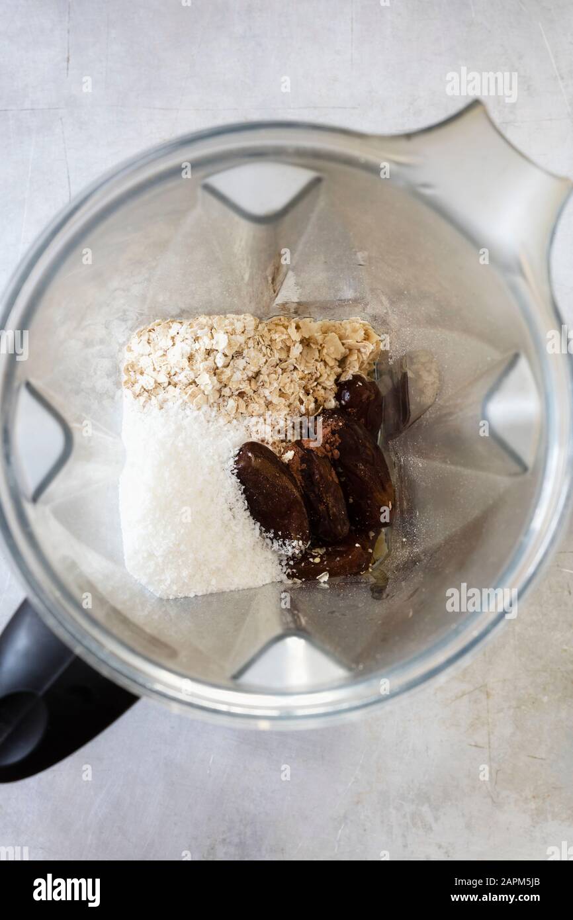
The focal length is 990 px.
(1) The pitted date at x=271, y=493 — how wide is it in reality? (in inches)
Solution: Close to 0.7 in.
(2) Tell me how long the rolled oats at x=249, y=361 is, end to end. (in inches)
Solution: It measures roughly 3.5 in.
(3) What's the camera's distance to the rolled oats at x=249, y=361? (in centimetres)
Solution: The camera is 34.0 cm from the rolled oats at x=249, y=361.
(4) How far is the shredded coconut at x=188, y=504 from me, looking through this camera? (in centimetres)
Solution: The depth is 33.0 cm.
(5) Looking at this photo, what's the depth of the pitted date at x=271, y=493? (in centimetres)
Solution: Close to 33.4 cm.
